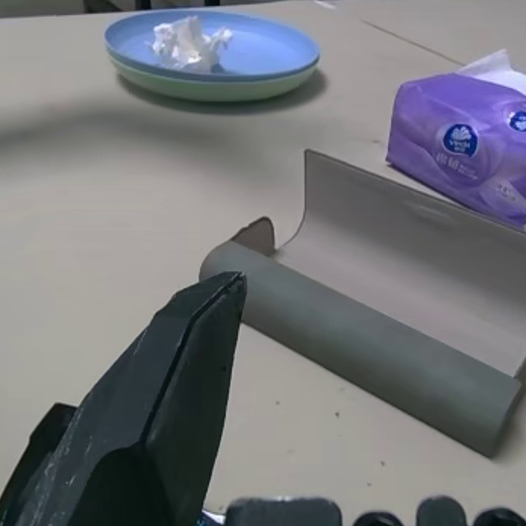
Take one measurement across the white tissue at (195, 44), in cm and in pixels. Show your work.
Physical span ≈ 5.5 cm
Edges: (155, 38), (223, 48)
Span in pixels = √((223 - 155)² + (48 - 38)²) = 69 px
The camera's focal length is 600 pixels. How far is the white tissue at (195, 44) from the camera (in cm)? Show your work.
Depth = focal length · physical span / span in pixels = 600 · 5.5 / 69 = 47.8 cm
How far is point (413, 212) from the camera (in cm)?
30.1
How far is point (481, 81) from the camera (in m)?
0.407
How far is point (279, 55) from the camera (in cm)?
58.8
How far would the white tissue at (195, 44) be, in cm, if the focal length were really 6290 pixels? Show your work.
Depth = focal length · physical span / span in pixels = 6290 · 5.5 / 69 = 501.4 cm
